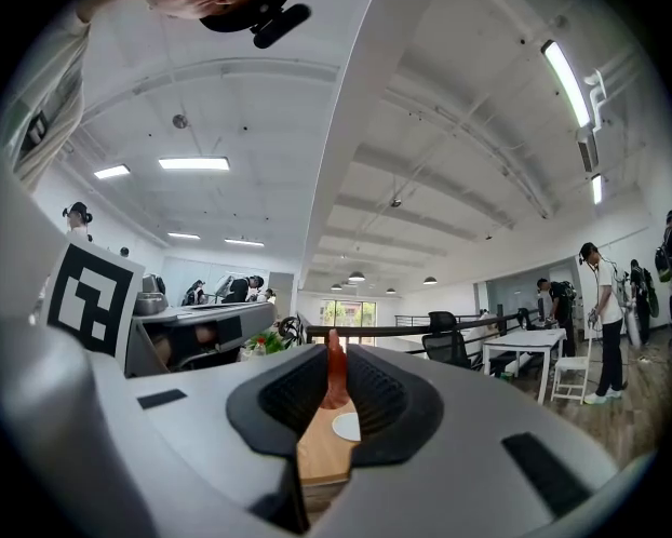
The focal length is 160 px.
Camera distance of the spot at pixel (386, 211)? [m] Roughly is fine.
4.0 metres

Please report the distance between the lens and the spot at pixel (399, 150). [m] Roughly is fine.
2.3 metres

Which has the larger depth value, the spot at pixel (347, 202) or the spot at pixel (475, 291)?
the spot at pixel (475, 291)

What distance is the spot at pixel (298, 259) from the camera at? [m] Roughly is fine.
5.9 metres

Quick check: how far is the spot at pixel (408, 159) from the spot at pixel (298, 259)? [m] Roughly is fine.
4.6 metres

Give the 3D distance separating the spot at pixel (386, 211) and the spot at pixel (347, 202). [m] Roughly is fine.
1.1 metres

